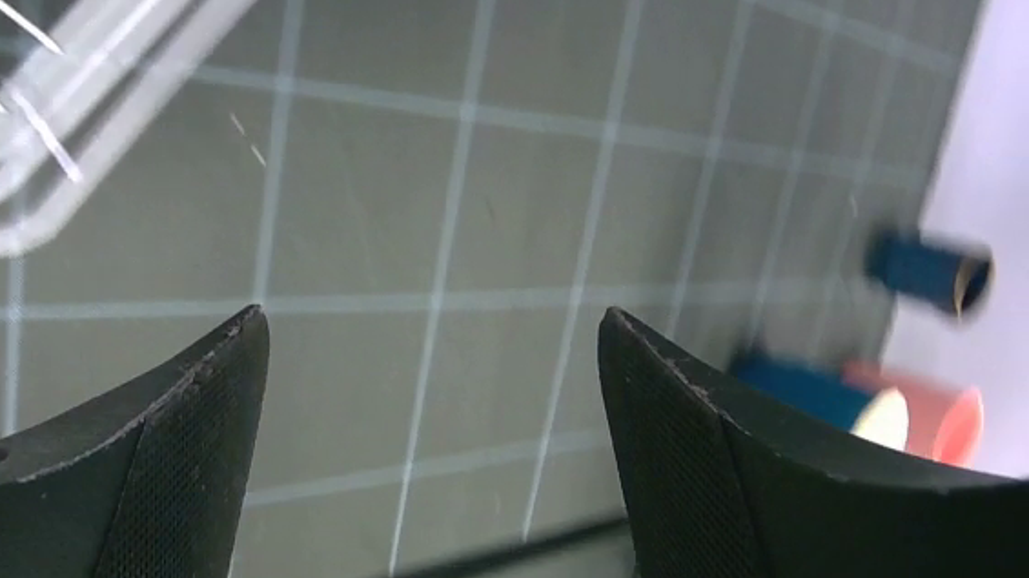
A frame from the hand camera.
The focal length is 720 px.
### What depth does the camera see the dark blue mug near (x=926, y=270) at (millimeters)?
630 millimeters

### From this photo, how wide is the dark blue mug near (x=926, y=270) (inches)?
2.1 inches

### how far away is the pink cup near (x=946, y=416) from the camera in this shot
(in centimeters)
60.2 centimeters

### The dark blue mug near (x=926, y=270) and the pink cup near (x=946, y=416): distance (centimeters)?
12.6 centimeters

